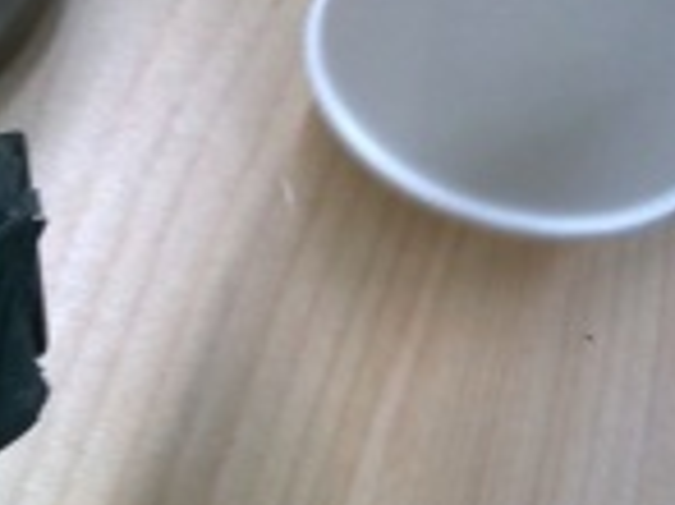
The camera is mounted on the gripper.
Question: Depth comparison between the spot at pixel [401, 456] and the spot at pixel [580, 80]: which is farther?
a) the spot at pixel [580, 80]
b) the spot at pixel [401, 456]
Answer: b) the spot at pixel [401, 456]

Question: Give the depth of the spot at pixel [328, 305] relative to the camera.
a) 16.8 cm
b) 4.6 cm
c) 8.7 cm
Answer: a) 16.8 cm

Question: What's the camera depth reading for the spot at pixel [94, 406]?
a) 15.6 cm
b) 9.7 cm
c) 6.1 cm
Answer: a) 15.6 cm

